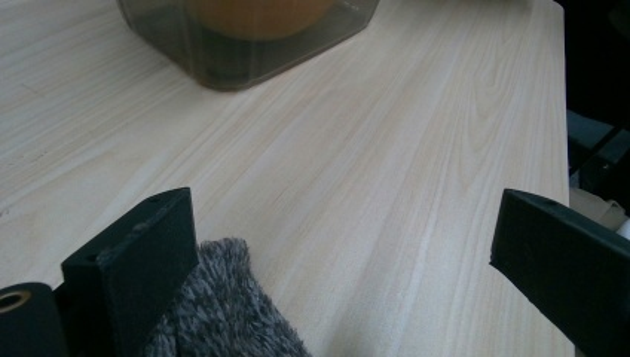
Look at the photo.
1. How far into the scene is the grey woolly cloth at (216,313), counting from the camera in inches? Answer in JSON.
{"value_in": 4.3}
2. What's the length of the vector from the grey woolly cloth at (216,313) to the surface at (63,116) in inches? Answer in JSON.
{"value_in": 6.3}
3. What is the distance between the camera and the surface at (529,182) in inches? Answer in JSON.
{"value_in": 8.6}
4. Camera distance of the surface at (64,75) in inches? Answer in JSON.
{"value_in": 8.1}
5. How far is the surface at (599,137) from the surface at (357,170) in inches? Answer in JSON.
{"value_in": 64.1}
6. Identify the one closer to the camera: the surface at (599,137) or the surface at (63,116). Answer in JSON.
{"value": "surface at (63,116)"}
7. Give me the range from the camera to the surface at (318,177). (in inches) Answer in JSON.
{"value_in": 7.5}
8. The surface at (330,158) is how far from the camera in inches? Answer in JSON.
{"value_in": 7.9}
